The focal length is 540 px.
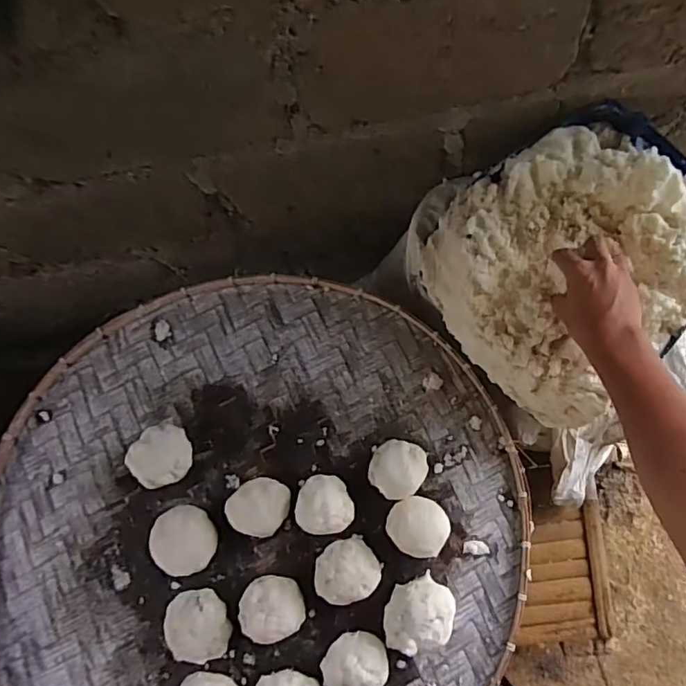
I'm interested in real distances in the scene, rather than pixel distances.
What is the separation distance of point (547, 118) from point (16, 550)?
0.889 meters

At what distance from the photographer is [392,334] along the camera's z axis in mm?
769

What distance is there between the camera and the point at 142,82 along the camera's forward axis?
0.584 metres

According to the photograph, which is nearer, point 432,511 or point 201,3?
point 201,3

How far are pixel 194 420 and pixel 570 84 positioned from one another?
2.099ft

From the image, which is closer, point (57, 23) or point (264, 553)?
point (57, 23)

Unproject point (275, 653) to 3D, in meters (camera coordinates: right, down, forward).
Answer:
(-0.082, 0.394, 0.673)

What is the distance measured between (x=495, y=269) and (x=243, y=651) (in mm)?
577

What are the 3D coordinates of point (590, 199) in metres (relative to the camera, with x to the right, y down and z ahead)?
(0.301, -0.172, 0.633)

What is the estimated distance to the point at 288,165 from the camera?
0.729m

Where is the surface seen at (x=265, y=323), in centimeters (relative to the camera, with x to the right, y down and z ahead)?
(-10.2, -2.3, 80.4)

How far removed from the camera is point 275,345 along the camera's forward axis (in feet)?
2.595

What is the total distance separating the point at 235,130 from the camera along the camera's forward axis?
661 millimetres

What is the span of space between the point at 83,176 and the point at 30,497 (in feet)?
1.395

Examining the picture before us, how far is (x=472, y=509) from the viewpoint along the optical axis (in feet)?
2.239

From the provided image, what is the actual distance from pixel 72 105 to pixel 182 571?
0.529 m

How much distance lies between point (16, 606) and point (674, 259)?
3.049 ft

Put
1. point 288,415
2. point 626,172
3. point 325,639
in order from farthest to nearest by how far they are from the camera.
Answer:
point 288,415
point 325,639
point 626,172

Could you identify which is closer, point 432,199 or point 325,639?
point 325,639

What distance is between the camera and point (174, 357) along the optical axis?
0.817 meters

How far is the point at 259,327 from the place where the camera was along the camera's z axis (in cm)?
80.3

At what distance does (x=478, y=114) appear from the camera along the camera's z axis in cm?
66.5

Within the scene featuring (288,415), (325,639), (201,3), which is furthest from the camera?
(288,415)
